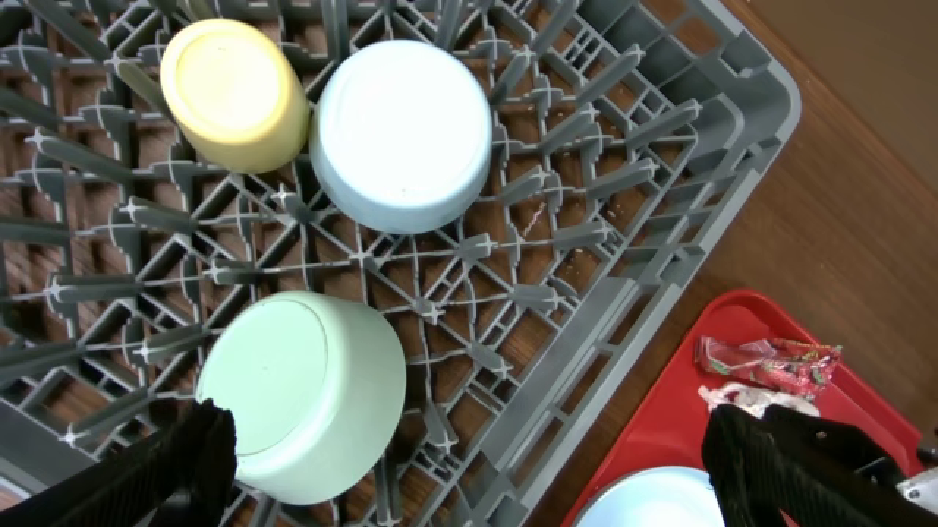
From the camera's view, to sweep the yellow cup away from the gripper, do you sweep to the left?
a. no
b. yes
b.
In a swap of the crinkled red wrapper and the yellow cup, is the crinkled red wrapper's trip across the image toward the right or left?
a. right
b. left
b.
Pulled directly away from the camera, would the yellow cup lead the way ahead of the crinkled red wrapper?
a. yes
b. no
b.
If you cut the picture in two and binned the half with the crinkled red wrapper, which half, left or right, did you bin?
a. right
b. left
a.
